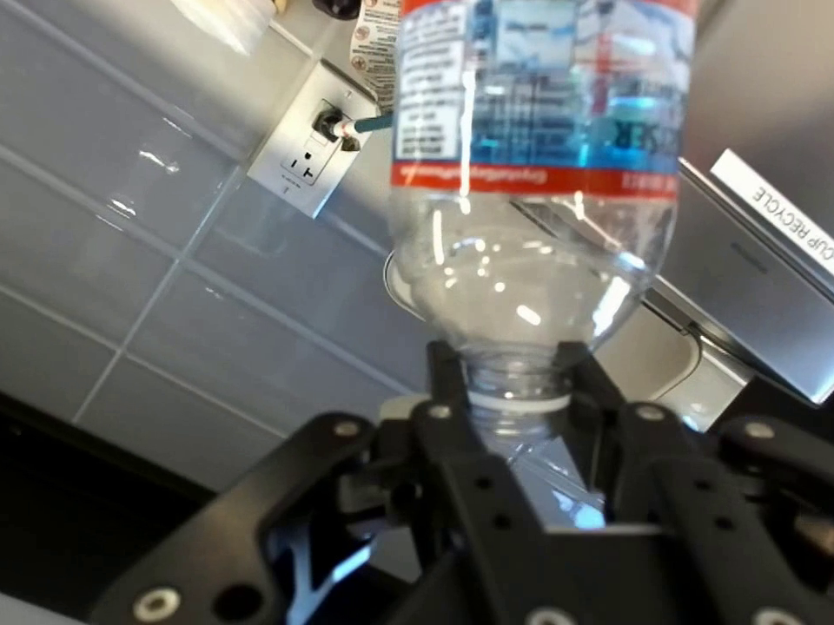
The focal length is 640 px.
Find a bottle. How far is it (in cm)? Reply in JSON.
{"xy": [544, 81], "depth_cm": 13.0}
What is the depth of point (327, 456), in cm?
11.1
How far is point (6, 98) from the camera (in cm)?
48.8
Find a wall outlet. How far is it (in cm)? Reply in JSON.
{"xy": [301, 163], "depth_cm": 53.5}
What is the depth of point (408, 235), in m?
0.152
